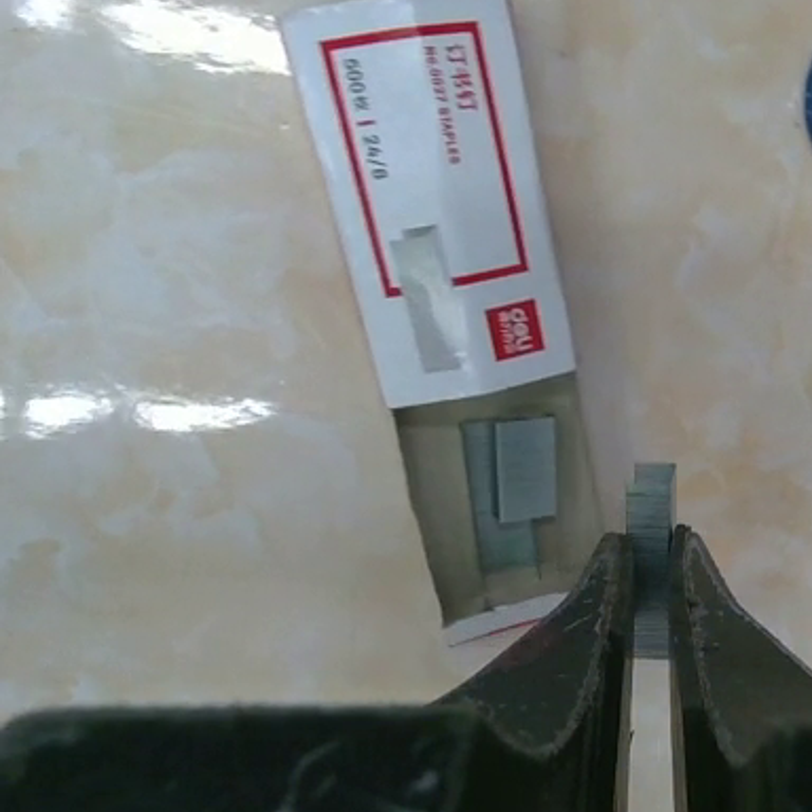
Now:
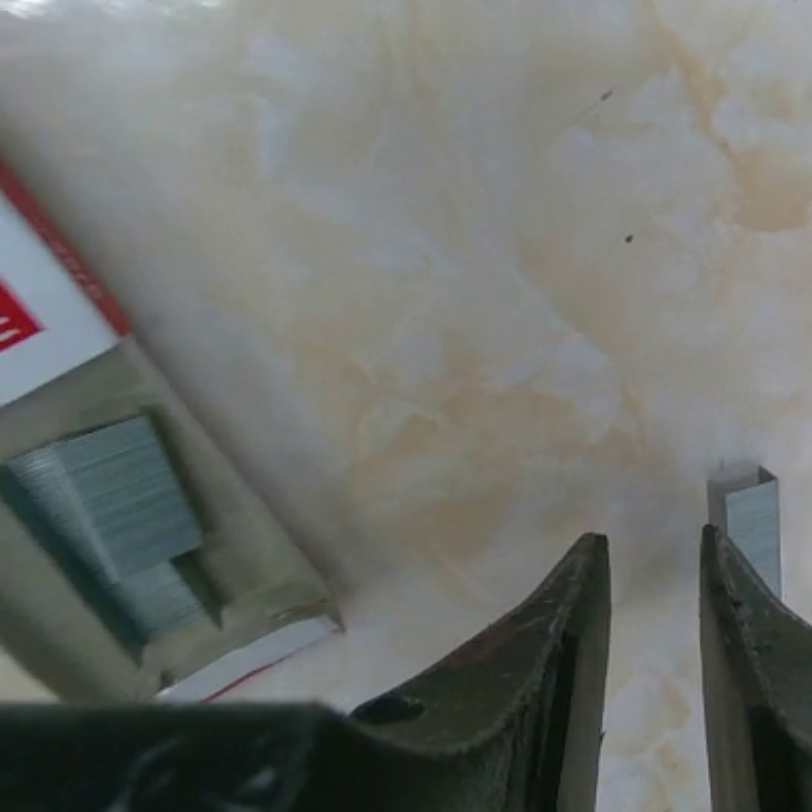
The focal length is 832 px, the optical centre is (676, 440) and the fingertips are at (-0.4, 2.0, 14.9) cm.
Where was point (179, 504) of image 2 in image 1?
[551, 483]
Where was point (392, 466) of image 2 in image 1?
[676, 500]
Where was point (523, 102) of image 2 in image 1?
out of view
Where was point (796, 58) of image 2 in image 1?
out of view
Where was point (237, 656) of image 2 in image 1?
[532, 604]
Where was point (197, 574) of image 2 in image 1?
[537, 536]
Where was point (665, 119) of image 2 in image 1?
out of view
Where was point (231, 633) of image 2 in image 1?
[541, 585]
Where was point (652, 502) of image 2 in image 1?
out of view
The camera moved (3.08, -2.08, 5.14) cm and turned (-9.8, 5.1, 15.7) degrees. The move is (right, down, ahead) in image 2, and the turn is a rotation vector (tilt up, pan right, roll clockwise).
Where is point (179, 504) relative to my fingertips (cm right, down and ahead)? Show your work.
Match in image 1: (551, 483)
Lens distortion: small
Corrected for the turn = (551, 483) rotated by (9.8, -5.1, -15.7) degrees = (472, 385)
Disparity in x = 472 - 179 = 293 px
Pixels from centre = 472 - 676 = -204 px
Depth = (focal length * move right - pixels from centre * move ahead) / disparity = (832 * 3.08 - (-204) * 5.14) / 293 = (2562.56 - (-1048.56)) / 293 = 3611.12 / 293 = 12.3 cm
Right of the camera = (x - centre x) * depth / focal length = (179 - 676) * 12.3 / 832 = -7.3 cm
Down from the camera = (y - centre y) * depth / focal length = (504 - 440) * 12.3 / 832 = 0.9 cm
From the fingertips = (right, down, depth) - fingertips = (-7.3, 0.9, 12.3) - (-0.4, 2.0, 14.9) = (-6.9, -1.1, -2.6) cm
Would the fingertips close on that exact spot? no
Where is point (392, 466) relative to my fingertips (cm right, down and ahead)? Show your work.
Match in image 1: (676, 500)
Lens distortion: small
Corrected for the turn = (676, 500) rotated by (9.8, -5.1, -15.7) degrees = (599, 367)
Disparity in x = 599 - 392 = 207 px
Pixels from centre = 599 - 676 = -77 px
Depth = (focal length * move right - pixels from centre * move ahead) / disparity = (832 * 3.08 - (-77) * 5.14) / 207 = (2562.56 - (-395.78)) / 207 = 2958.34 / 207 = 14.3 cm
Right of the camera = (x - centre x) * depth / focal length = (392 - 676) * 14.3 / 832 = -4.9 cm
Down from the camera = (y - centre y) * depth / focal length = (466 - 440) * 14.3 / 832 = 0.4 cm
From the fingertips = (right, down, depth) - fingertips = (-4.9, 0.4, 14.3) - (-0.4, 2.0, 14.9) = (-4.5, -1.6, -0.6) cm
Would the fingertips close on that exact spot? maybe
